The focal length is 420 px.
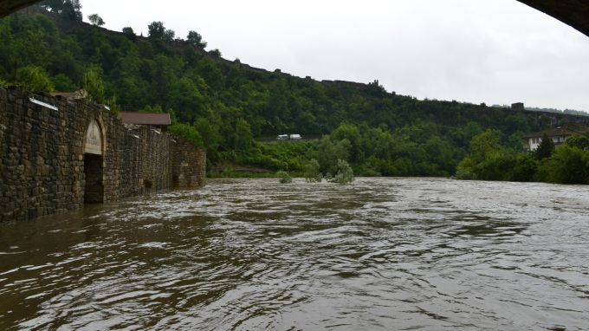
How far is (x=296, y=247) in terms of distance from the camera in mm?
6164

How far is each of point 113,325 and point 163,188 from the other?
64.8 ft

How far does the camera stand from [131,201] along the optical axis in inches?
540

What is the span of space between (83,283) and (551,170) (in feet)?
141

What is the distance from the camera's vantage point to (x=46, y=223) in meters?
8.16

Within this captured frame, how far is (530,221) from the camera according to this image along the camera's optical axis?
951cm

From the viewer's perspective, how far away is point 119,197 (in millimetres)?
14234

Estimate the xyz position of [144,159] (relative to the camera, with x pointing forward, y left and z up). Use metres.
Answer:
(17.64, 6.24, 0.27)

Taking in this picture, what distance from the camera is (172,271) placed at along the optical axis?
15.2ft

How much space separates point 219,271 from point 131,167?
12339 millimetres

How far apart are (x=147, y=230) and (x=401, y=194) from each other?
1449 centimetres

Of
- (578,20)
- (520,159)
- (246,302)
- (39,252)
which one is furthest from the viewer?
(520,159)

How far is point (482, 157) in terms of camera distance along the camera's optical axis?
6512cm

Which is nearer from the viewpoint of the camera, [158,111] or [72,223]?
[72,223]

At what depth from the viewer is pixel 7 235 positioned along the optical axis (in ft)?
22.1

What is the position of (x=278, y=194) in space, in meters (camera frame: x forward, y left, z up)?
(18.95, 0.71, -1.29)

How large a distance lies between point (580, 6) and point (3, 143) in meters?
8.57

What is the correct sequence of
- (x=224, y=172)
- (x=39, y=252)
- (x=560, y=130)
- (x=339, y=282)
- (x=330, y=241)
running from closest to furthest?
(x=339, y=282) → (x=39, y=252) → (x=330, y=241) → (x=224, y=172) → (x=560, y=130)

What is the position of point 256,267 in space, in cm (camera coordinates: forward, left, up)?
(489, 43, -117)

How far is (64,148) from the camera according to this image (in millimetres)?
10164

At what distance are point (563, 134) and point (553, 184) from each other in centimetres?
5437

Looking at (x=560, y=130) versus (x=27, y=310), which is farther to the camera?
(x=560, y=130)
